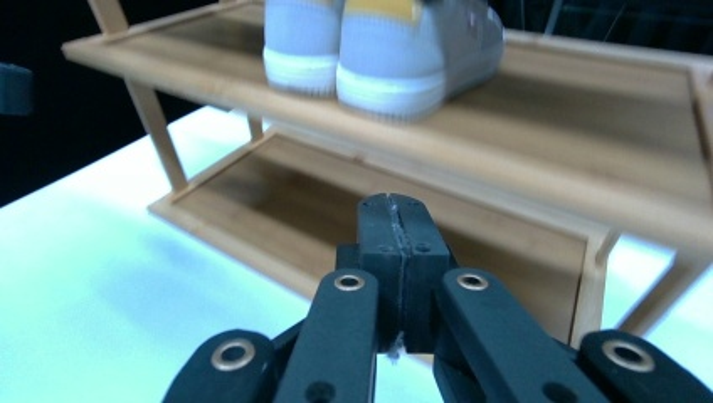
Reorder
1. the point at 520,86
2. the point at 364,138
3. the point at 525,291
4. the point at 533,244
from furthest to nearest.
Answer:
the point at 533,244 > the point at 525,291 > the point at 520,86 > the point at 364,138

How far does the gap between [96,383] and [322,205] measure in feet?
0.840

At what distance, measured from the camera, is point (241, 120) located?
1.938ft

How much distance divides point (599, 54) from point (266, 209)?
13.62 inches

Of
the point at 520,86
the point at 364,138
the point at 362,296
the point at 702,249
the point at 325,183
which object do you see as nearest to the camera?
the point at 362,296

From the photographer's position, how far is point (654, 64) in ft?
0.884

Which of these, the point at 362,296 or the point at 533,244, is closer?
the point at 362,296

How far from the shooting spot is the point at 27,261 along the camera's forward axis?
372mm

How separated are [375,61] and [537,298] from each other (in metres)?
0.261

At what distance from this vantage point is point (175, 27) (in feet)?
1.143

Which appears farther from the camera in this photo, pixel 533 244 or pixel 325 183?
pixel 325 183

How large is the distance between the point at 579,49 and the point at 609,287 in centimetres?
21.8

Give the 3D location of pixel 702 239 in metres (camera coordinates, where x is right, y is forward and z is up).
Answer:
(0.130, 0.136, -0.014)

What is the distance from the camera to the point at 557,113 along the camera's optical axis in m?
0.216

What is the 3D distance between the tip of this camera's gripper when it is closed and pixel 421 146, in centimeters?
8.1

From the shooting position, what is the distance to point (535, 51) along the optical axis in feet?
0.969

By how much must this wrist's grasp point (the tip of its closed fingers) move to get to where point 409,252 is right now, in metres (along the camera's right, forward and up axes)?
(0.003, -0.031, -0.003)

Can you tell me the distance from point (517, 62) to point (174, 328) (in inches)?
14.04

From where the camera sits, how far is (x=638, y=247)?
0.379 meters

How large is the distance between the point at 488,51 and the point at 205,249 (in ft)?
1.052

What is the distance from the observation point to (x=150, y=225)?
1.341ft

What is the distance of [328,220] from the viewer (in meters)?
0.405

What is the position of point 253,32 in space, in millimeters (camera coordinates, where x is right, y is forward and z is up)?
(-95, 340, 159)

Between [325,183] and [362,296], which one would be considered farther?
[325,183]

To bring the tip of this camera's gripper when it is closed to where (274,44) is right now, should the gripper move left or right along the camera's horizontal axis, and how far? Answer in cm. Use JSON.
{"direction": "left", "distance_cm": 5.7}

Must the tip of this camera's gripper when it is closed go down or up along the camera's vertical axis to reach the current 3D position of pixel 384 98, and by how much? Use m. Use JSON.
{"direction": "up", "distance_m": 0.064}

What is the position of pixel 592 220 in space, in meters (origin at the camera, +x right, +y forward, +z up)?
(0.099, 0.151, -0.008)
